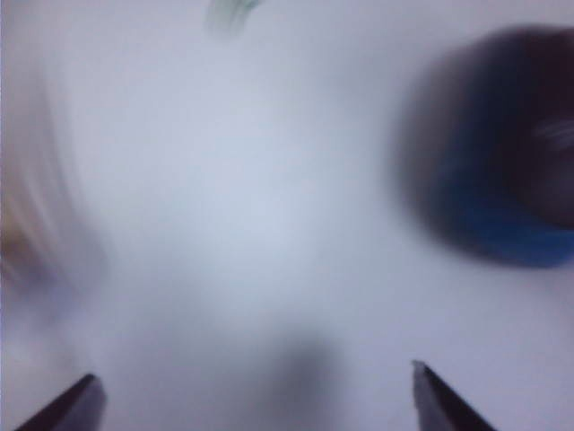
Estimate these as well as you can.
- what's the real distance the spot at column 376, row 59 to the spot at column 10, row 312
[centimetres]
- 15.6 centimetres.
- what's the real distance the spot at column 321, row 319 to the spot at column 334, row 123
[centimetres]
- 7.1 centimetres.
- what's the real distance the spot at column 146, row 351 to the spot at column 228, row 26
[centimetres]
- 12.4 centimetres.
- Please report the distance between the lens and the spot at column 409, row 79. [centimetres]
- 15.9 centimetres.
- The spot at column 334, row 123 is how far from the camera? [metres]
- 0.152 metres.
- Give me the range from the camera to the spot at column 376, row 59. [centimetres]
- 16.1 centimetres.
